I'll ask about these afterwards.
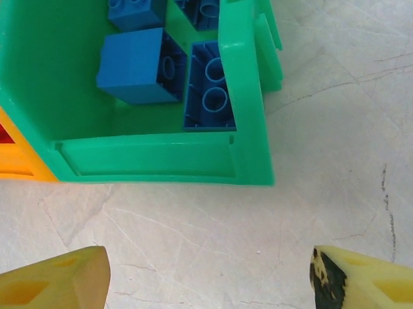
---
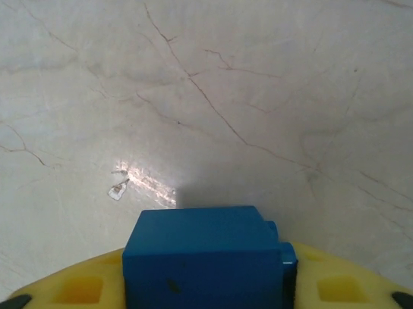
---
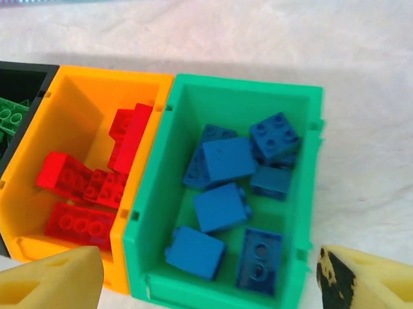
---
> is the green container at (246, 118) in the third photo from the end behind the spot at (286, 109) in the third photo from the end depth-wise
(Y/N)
N
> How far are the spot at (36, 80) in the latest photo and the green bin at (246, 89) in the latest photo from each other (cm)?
approximately 21.6 cm
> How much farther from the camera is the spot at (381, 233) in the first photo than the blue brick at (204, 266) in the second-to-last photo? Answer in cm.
6.1 cm
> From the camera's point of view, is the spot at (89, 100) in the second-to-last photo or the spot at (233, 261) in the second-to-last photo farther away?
the spot at (89, 100) in the second-to-last photo
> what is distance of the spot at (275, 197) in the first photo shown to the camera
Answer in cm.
approximately 15.3 cm
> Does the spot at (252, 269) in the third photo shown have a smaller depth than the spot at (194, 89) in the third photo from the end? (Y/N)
N
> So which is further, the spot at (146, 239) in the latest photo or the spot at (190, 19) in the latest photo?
the spot at (190, 19) in the latest photo
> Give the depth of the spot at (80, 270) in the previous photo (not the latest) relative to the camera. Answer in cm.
approximately 7.3 cm
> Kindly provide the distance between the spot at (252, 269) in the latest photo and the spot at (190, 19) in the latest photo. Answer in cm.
approximately 31.3 cm
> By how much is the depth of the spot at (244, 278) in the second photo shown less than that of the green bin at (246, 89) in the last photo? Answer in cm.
16.2 cm
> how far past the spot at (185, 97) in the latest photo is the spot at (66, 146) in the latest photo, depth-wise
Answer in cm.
approximately 4.2 cm
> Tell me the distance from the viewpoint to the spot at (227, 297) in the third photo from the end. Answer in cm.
approximately 15.5 cm
